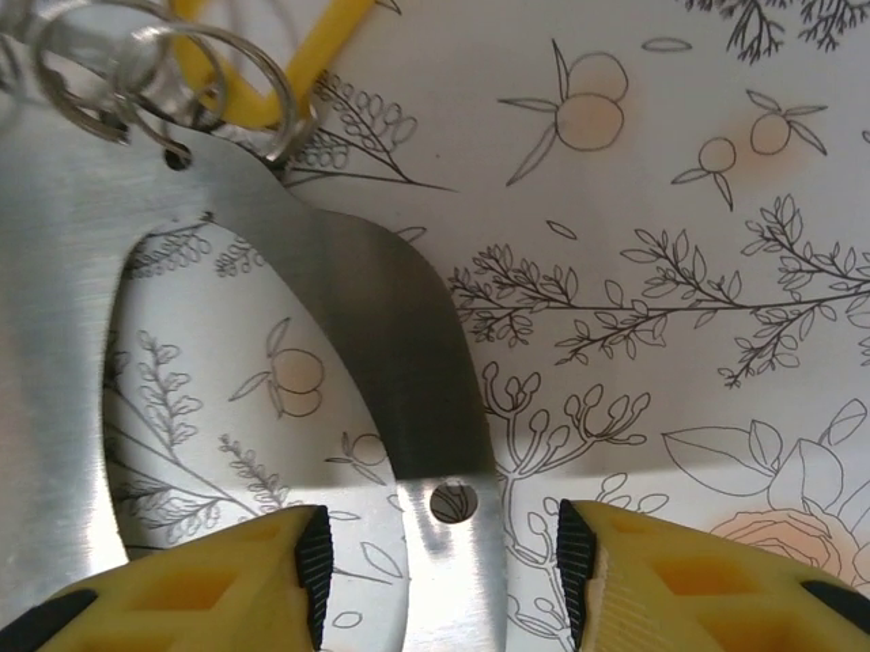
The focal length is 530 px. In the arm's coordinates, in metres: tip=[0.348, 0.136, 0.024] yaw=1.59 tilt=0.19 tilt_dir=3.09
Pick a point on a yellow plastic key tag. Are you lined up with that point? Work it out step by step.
Yellow plastic key tag: at (303, 33)
Where the gripper would land: (444, 491)
Offset right in the picture: about -0.020 m
Offset up in the picture: about 0.082 m
Picture right, in the arm's axes = (cos(yaw), sin(yaw)) = (cos(1.59), sin(1.59)) = (-0.019, 1.000)
Picture up, in the arm's axes = (-sin(yaw), cos(yaw)) = (-1.000, -0.019)
Move = offset right * picture right + offset up * picture up = -0.020 * (-0.019, 1.000) + 0.082 * (-1.000, -0.019) = (-0.082, -0.022) m
Target = tip + move = (0.348, 0.136) + (-0.082, -0.022) = (0.266, 0.114) m
Distance to move = sqrt((-0.082)^2 + (-0.022)^2) = 0.085 m
Lined up (within 0.02 m)? 0.085 >= 0.02, so no
